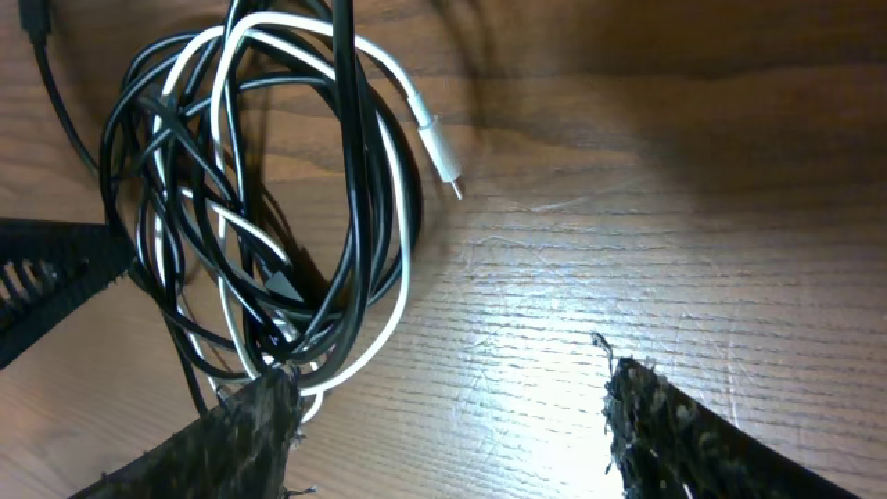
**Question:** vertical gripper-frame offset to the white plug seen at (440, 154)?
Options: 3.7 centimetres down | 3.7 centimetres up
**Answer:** 3.7 centimetres up

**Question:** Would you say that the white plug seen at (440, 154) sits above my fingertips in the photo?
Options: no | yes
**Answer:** yes

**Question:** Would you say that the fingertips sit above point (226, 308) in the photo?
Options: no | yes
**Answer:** no

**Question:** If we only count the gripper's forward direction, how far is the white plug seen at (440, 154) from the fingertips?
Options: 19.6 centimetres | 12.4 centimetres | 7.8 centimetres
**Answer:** 7.8 centimetres

